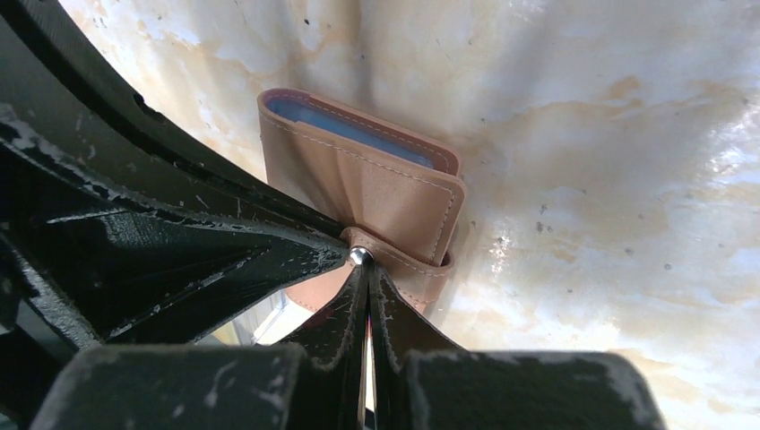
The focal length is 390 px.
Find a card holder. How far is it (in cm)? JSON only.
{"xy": [362, 169], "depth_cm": 12.3}
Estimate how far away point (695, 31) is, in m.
0.076
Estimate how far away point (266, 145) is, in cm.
13.6
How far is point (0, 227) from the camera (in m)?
0.063
